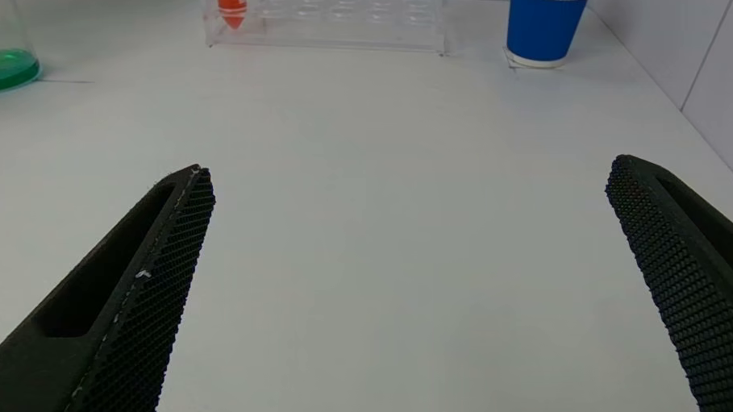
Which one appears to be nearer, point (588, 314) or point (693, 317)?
point (693, 317)

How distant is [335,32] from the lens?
0.526m

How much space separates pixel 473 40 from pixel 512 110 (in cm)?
14.5

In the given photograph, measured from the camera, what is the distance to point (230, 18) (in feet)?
1.689

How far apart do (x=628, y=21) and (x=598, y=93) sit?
0.457 ft

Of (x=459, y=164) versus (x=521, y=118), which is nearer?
(x=459, y=164)

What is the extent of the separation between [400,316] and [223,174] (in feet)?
0.532

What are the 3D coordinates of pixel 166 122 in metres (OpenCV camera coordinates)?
(-0.155, -0.065, 0.405)

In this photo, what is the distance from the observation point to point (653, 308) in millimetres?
274

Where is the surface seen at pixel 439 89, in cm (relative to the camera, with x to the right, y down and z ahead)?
(6.4, -10.3, 45.9)

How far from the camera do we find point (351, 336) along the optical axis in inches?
10.12

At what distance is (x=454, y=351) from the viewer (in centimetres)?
25.1

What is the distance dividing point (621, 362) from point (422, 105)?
0.845 ft

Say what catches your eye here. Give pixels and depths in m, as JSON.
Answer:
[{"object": "bench", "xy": [349, 143], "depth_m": 0.389}, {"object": "red-filled tube", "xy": [230, 3], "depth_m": 0.502}]

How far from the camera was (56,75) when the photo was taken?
46.0 cm

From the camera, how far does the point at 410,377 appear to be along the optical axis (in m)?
0.240

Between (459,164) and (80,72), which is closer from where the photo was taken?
(459,164)

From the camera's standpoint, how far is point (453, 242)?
310 millimetres
